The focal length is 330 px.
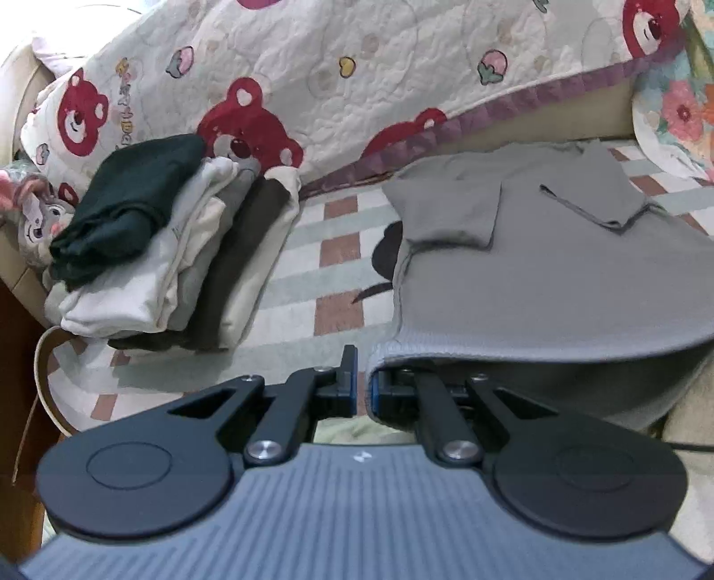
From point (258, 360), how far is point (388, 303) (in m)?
0.192

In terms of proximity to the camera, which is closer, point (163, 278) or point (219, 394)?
point (219, 394)

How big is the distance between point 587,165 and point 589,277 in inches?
12.46

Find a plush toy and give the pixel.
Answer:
(36,210)

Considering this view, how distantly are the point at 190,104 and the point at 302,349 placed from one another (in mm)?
548

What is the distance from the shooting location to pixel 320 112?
59.7 centimetres

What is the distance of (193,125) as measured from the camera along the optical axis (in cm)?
59.1

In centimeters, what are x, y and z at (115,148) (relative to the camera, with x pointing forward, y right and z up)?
(60.0, -59.2, 31.0)

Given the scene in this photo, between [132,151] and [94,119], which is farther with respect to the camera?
[94,119]

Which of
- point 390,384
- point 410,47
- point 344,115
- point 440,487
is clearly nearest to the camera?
point 440,487

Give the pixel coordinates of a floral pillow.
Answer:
(678, 103)

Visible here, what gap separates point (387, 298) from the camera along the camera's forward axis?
44.7 centimetres

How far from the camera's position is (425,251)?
0.476m

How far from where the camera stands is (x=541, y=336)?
0.333 metres

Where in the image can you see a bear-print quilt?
[357,89]

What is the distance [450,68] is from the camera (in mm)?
531

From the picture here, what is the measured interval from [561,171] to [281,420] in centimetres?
67.4

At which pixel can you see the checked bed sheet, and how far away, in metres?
(339, 250), 0.544 metres

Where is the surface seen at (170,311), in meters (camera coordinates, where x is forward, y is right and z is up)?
(0.344, -0.222, -0.040)

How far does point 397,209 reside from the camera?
1.898ft

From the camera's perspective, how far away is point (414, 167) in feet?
2.095

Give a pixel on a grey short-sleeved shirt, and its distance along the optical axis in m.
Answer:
(558, 268), 0.392 m
